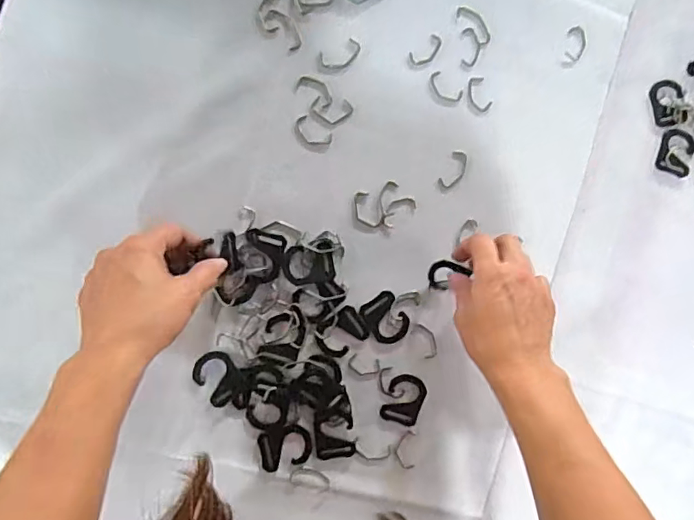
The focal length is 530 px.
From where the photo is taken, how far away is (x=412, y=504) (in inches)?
18.79

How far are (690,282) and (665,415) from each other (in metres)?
0.132

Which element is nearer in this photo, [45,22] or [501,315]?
[501,315]

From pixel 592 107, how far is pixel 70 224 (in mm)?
474

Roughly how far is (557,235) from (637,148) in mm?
119

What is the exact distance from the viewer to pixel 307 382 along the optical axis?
46.3cm

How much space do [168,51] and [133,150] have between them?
8.8 cm

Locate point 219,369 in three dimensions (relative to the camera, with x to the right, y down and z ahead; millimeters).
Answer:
(-106, 92, 455)

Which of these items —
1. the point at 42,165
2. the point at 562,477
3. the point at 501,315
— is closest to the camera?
the point at 562,477

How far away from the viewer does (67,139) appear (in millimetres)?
441

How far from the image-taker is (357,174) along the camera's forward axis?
46.7 centimetres

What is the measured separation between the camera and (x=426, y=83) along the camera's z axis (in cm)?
47.2

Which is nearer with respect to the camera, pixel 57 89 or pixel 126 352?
pixel 126 352

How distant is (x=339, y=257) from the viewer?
0.466 metres

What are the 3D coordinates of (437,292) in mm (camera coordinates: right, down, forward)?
(81, 29, 474)

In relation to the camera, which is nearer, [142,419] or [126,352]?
[126,352]

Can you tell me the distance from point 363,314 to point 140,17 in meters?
0.311

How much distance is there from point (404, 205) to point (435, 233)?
1.50 inches

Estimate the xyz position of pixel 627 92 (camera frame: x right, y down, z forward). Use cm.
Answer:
(27.0, -16.1, 49.6)

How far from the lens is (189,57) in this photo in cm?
45.4

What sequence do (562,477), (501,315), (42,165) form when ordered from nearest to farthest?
(562,477), (501,315), (42,165)

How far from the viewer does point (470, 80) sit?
0.479 m

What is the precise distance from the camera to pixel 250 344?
458 millimetres
